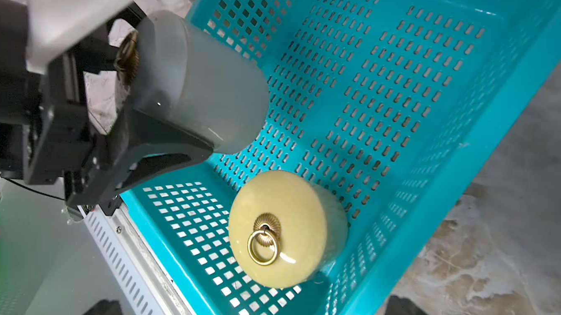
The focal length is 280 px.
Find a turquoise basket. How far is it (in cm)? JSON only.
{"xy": [480, 147], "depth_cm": 14.1}
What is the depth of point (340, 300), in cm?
18.1
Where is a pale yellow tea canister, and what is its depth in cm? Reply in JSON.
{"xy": [285, 229], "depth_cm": 19.6}
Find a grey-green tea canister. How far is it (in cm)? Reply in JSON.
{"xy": [207, 87], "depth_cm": 16.8}
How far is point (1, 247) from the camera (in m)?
0.59
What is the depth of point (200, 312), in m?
0.20
